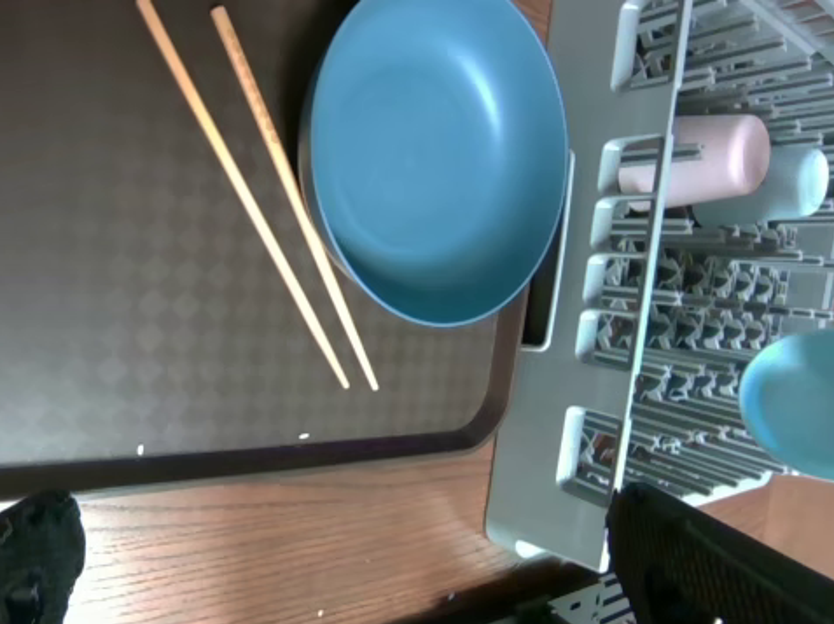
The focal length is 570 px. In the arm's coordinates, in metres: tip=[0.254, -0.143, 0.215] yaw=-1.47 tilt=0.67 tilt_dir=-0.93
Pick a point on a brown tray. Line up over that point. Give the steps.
Brown tray: at (58, 341)
Where the gripper would land: (81, 331)
Gap right in the image ~ -0.010 m
Gap up in the image ~ -0.004 m
Image right, in the arm's axes = (cos(yaw), sin(yaw)) = (cos(-1.47), sin(-1.47)) = (0.101, -0.995)
Image up, in the arm's axes = (-sin(yaw), cos(yaw)) = (0.995, 0.101)
Move = gap right * image right + gap up * image up = -0.010 * (0.101, -0.995) + (-0.004) * (0.995, 0.101) = (-0.005, 0.010) m
New position = tip + move = (0.254, -0.143) + (-0.005, 0.010) = (0.249, -0.133) m
Length of the move = sqrt((-0.005)**2 + 0.010**2) = 0.011 m
Lined up before the move (within 0.02 m)? 0.011 < 0.02, so yes
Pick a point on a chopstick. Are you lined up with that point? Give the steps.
Chopstick: at (243, 194)
Where the gripper would land: (81, 331)
Gap right in the image ~ 0.087 m
Gap up in the image ~ 0.071 m
Image right, in the arm's axes = (cos(yaw), sin(yaw)) = (cos(-1.47), sin(-1.47)) = (0.101, -0.995)
Image up, in the arm's axes = (-sin(yaw), cos(yaw)) = (0.995, 0.101)
Move = gap right * image right + gap up * image up = 0.087 * (0.101, -0.995) + 0.071 * (0.995, 0.101) = (0.079, -0.079) m
New position = tip + move = (0.254, -0.143) + (0.079, -0.079) = (0.333, -0.222) m
Length of the move = sqrt(0.079**2 + (-0.079)**2) = 0.112 m
Lined up (within 0.02 m)? 0.112 >= 0.02, so no
